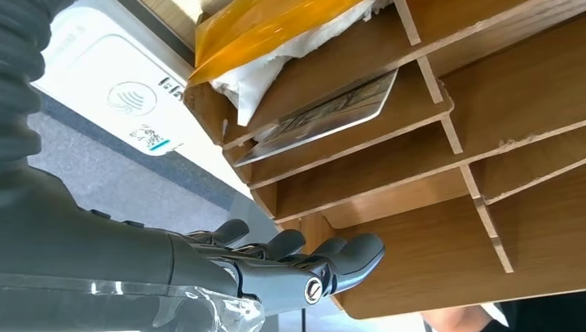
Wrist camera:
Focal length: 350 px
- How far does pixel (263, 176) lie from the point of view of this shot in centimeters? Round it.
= 18
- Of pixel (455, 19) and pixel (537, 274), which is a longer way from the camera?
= pixel (537, 274)
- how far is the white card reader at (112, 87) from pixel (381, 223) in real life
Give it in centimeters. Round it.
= 19
